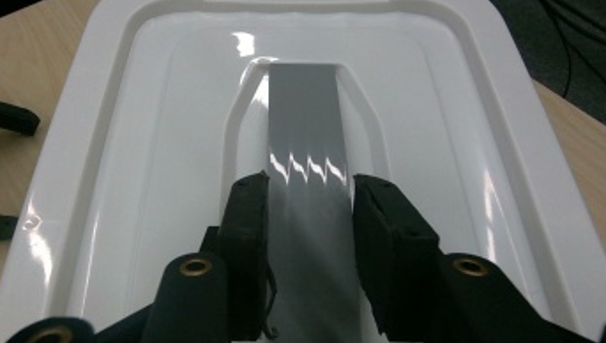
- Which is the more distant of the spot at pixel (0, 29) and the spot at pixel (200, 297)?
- the spot at pixel (0, 29)
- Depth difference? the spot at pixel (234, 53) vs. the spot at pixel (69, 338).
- 0.15 m
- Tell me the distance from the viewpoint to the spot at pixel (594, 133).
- 0.32 m
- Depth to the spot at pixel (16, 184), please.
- 0.28 m
